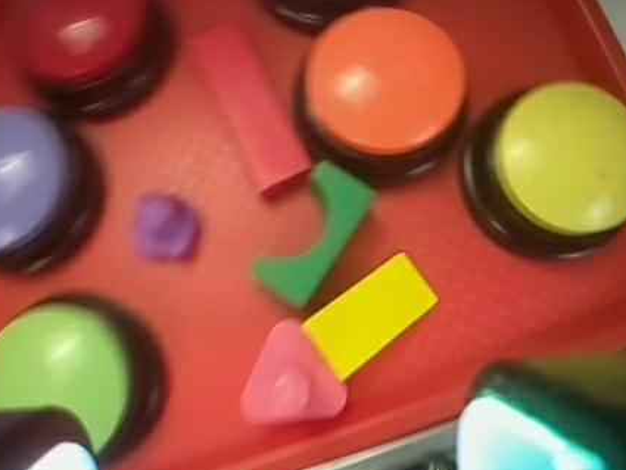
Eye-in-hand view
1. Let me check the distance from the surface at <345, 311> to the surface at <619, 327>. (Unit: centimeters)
13.0cm.
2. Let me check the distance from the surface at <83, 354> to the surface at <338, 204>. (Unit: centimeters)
12.9cm.
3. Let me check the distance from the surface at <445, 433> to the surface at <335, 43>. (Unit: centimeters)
18.6cm.
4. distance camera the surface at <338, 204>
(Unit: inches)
8.6in.
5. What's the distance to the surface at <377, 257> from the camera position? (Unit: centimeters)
24.3cm.
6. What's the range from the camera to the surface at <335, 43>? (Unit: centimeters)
22.8cm.
